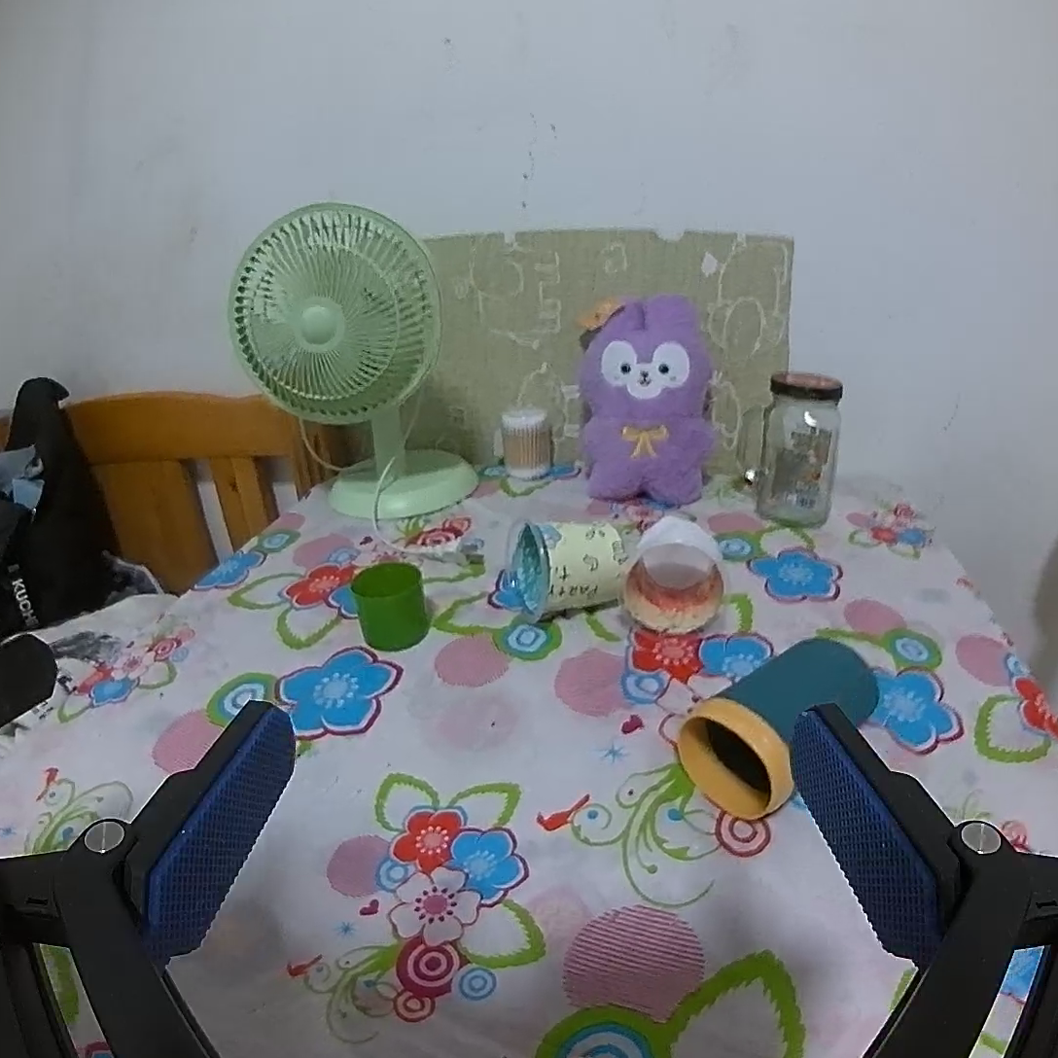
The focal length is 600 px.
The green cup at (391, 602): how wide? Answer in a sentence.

To grasp the green cup at (391, 602), the gripper must open about 1.9 inches.

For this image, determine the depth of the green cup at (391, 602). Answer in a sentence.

The depth of the green cup at (391, 602) is 15.6 inches.

